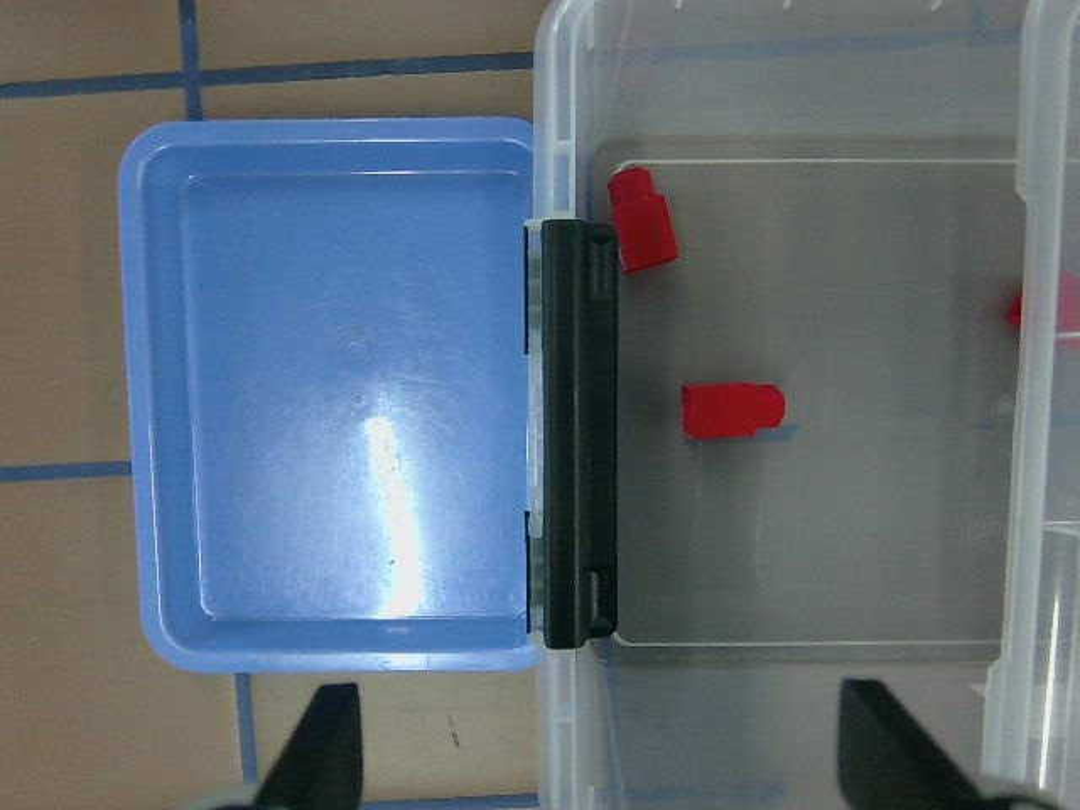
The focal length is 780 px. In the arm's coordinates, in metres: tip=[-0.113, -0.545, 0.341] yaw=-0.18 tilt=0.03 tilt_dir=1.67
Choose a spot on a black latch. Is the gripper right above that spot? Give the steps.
Black latch: at (579, 274)
Where the gripper would land: (577, 513)
Offset right in the image: about 0.001 m
Offset up in the image: about 0.100 m
Image right, in the arm's axes = (cos(yaw), sin(yaw)) = (cos(-0.18), sin(-0.18)) = (0.984, -0.179)
Image up, in the arm's axes = (-sin(yaw), cos(yaw)) = (0.179, 0.984)
Move = offset right * image right + offset up * image up = 0.001 * (0.984, -0.179) + 0.100 * (0.179, 0.984) = (0.019, 0.098) m
Target = tip + move = (-0.113, -0.545) + (0.019, 0.098) = (-0.094, -0.447) m
Distance to move = sqrt(0.019^2 + 0.098^2) = 0.100 m
Lined up (within 0.02 m)? 0.100 >= 0.02, so no
